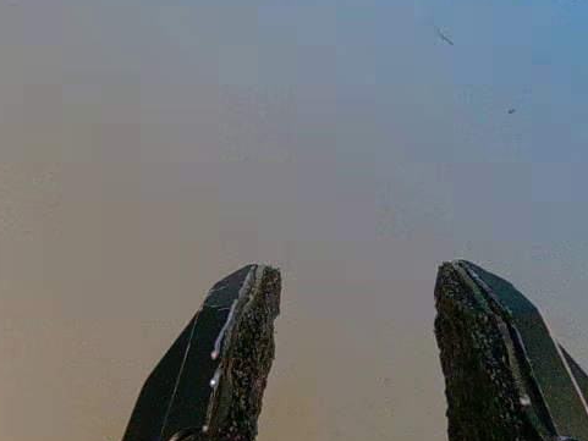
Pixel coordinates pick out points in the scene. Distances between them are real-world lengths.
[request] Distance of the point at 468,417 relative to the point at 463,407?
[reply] 0.003 m
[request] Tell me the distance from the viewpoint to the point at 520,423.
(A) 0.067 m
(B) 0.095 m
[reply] (A) 0.067 m
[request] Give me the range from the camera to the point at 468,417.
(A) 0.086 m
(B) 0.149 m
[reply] (A) 0.086 m
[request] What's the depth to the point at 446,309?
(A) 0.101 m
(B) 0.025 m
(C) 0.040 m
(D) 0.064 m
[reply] (A) 0.101 m
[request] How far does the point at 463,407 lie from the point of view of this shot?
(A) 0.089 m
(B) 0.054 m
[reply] (A) 0.089 m
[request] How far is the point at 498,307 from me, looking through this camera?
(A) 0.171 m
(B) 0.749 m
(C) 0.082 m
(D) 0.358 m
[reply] (C) 0.082 m
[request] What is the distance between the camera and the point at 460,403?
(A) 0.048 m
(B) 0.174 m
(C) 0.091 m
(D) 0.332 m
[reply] (C) 0.091 m
